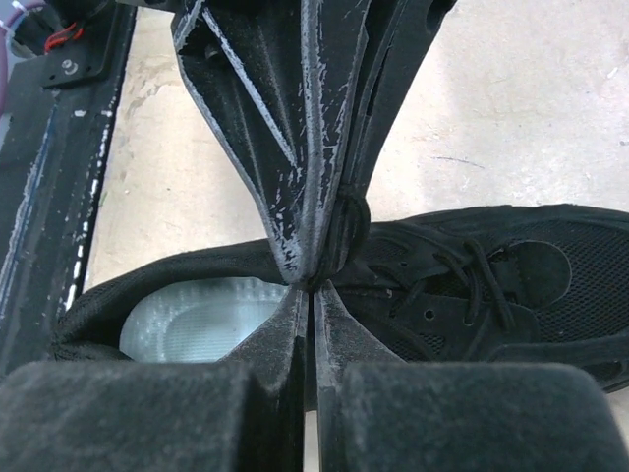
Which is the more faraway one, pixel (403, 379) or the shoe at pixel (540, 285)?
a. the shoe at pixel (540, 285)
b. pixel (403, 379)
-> a
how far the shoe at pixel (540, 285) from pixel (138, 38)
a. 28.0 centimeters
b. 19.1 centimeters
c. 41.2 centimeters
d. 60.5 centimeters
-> c
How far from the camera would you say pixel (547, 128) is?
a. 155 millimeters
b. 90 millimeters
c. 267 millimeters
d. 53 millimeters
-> c
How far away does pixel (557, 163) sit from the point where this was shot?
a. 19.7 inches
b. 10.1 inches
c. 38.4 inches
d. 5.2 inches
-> b
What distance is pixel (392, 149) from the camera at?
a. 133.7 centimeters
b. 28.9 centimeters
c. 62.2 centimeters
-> b
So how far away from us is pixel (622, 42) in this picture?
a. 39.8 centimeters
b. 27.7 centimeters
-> b
